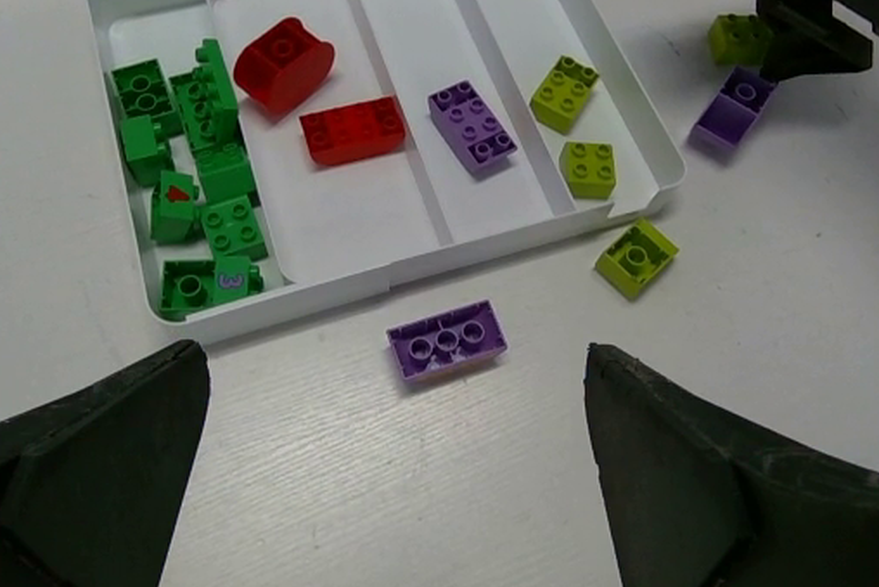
Query: Say which is more distant from the camera: the purple brick seen at (455, 340) or the white tray.
Result: The white tray, I'd say.
Query: How wide must the gripper open to fit around the purple brick seen at (455, 340)?
Result: Around 0.034 meters, I'd say.
Query: Find the distance between the green lego seen at (632, 262) and the camera.
Result: 0.421 meters, roughly.
Query: Whats the length of the purple brick seen at (455, 340)
Result: around 0.063 meters
